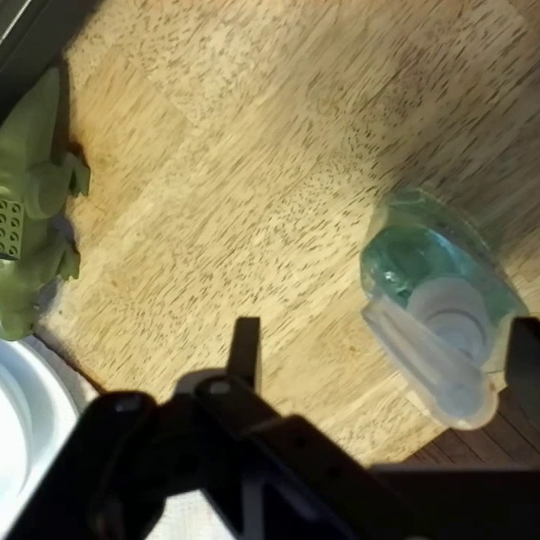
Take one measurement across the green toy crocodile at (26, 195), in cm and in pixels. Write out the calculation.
Real span: about 15.1 cm
Opposite edges: (11, 339), (40, 78)
Span in pixels = sqrt((40 - 11)^2 + (339 - 78)^2) = 263 px
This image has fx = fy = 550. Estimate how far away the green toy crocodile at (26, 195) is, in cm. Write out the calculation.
Depth = focal length * real span / span in pixels = 550 * 15.1 / 263 = 31.6 cm
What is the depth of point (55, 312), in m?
0.363
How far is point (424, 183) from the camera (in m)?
0.296
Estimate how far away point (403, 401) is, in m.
0.335
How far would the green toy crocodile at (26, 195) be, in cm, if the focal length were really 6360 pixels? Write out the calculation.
Depth = focal length * real span / span in pixels = 6360 * 15.1 / 263 = 365.2 cm
